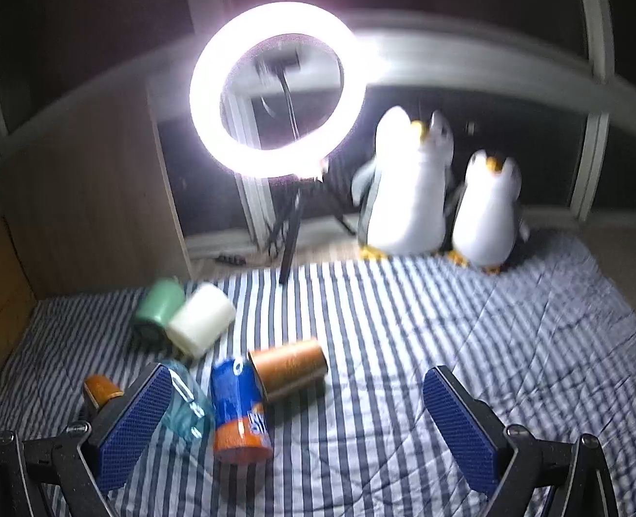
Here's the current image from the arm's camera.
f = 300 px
Along the viewing direction, how far away is point column 428, row 195, in inches? Digits only.
19.8
In this image, is point column 497, row 398 over 7.1 inches away from the camera? Yes or no?
yes
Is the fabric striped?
Yes, the fabric has stripes.
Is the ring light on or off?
On
If I'm looking through this camera, how far away is the copper cup at column 290, row 367, in inches? Digits only.
13.0
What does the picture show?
Two gripper jaws reach over a striped quilted cloth holding several cups and a can, with a ring light and two plush penguins behind.
I need to know which is nearer the camera, point column 226, row 50 or point column 203, row 28.
point column 226, row 50
